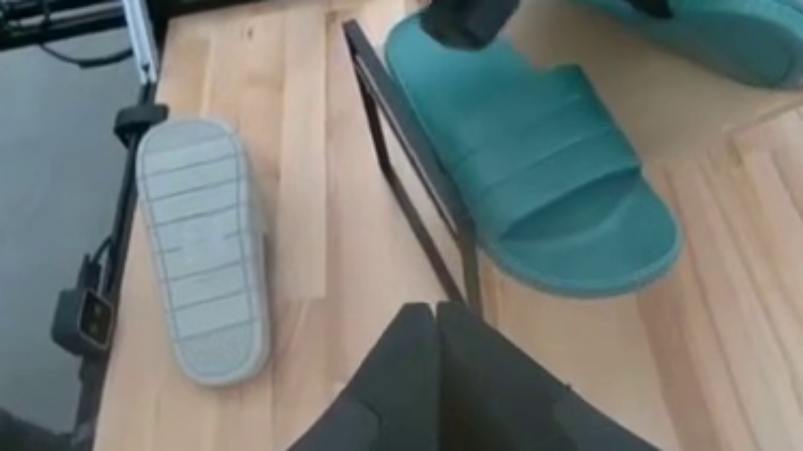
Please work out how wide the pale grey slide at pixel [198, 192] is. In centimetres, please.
9 cm.
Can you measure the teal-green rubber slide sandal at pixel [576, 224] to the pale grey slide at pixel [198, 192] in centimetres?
34 cm.
